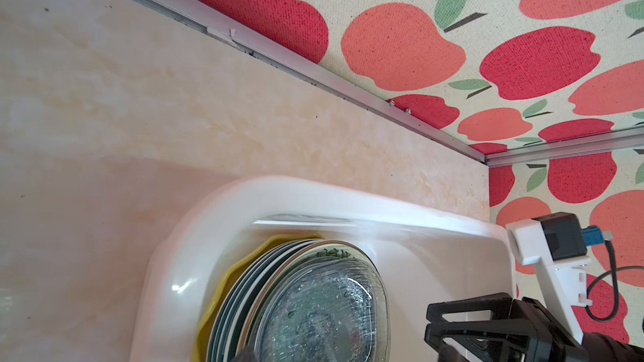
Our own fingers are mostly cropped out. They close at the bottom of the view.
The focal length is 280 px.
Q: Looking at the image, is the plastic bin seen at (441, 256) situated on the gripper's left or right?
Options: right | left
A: right
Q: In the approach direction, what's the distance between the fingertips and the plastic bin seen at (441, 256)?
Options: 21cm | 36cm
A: 21cm
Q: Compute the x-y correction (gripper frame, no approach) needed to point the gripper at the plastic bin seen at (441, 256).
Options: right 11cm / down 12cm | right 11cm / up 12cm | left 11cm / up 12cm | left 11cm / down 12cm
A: right 11cm / down 12cm
